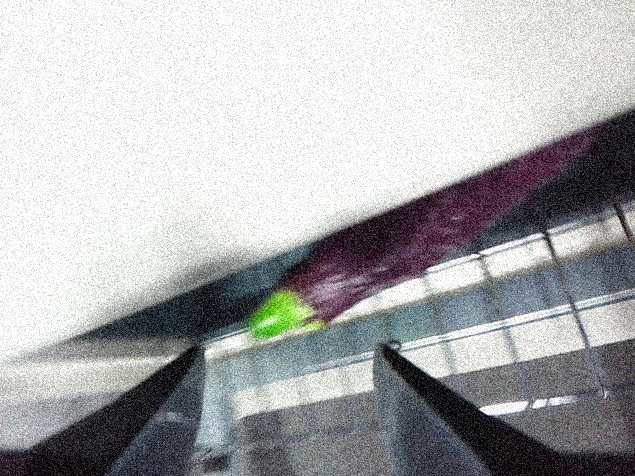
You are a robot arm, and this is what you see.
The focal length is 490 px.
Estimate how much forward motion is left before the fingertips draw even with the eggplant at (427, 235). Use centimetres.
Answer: 4.5
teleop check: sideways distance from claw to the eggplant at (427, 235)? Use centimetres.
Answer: 4.6 to the right
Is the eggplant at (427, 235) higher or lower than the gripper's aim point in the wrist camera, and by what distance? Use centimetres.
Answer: 2.0 up
